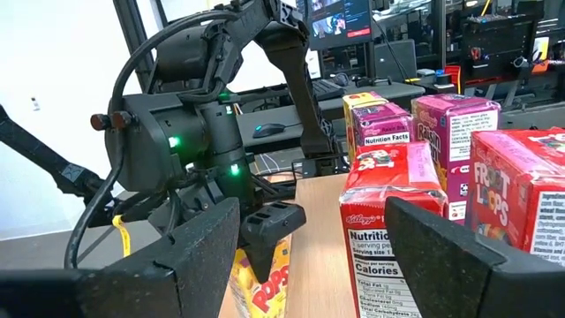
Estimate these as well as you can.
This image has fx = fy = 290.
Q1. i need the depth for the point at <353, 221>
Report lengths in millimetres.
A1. 127 millimetres

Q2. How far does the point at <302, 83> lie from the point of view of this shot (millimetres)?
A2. 539 millimetres

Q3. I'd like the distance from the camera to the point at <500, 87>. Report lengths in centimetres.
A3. 297.1 centimetres

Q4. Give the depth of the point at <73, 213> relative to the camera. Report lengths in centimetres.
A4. 280.3 centimetres

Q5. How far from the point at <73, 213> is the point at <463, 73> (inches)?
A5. 144.8 inches

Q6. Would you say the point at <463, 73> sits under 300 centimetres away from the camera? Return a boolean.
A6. true

